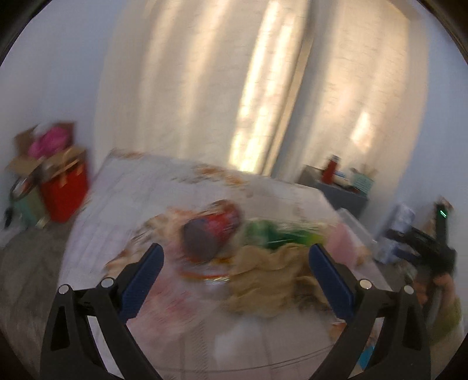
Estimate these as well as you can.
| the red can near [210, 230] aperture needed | 5.3 centimeters. |
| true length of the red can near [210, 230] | 10.7 centimeters. |
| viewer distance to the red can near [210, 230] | 22.5 centimeters. |
